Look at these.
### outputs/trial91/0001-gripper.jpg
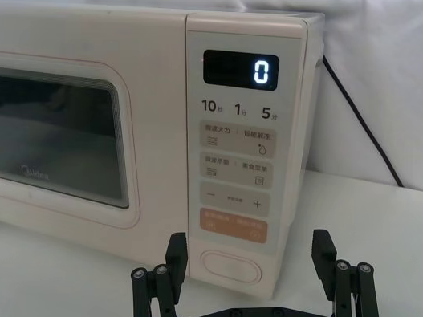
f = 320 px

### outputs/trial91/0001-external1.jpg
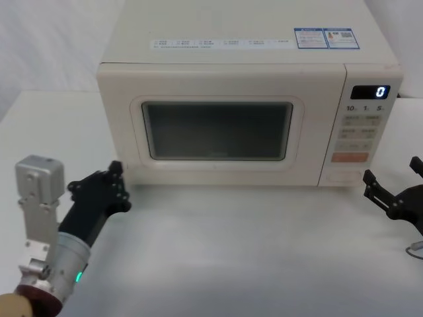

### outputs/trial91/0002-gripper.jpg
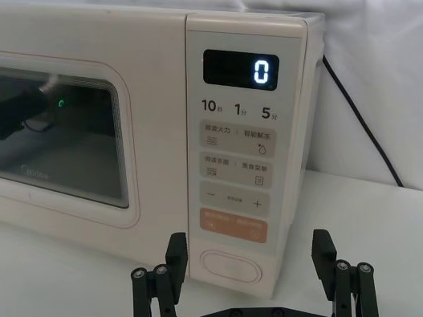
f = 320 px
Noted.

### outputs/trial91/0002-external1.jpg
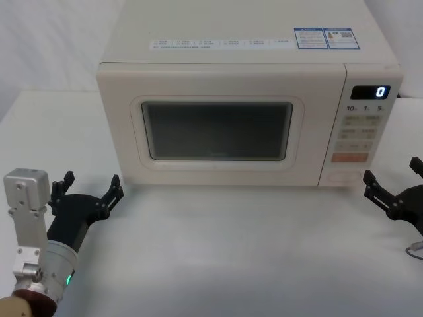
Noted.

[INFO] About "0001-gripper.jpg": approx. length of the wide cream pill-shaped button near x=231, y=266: 5.6 cm
